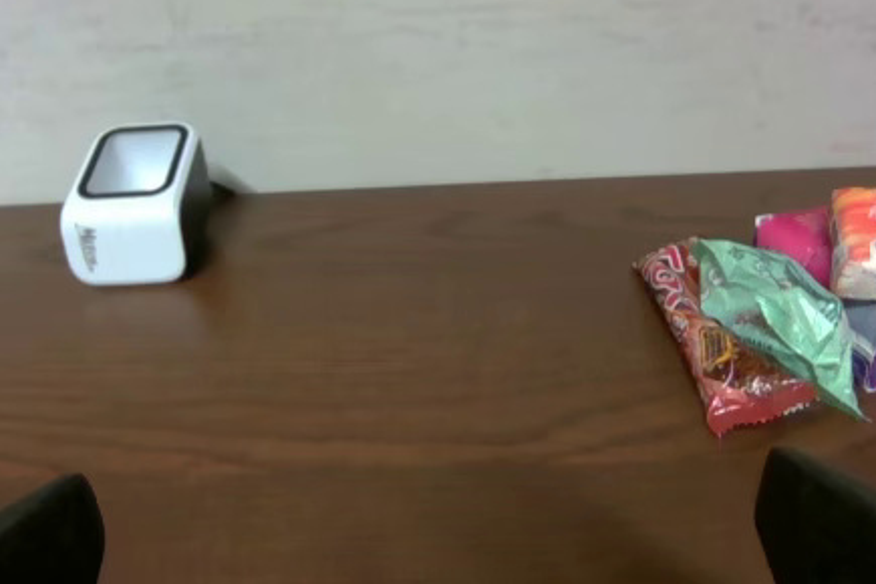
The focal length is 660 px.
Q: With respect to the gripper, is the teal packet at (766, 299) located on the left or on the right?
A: right
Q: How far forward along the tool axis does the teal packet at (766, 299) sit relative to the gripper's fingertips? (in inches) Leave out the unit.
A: 9.5
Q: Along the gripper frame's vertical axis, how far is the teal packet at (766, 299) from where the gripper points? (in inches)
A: 3.2 down
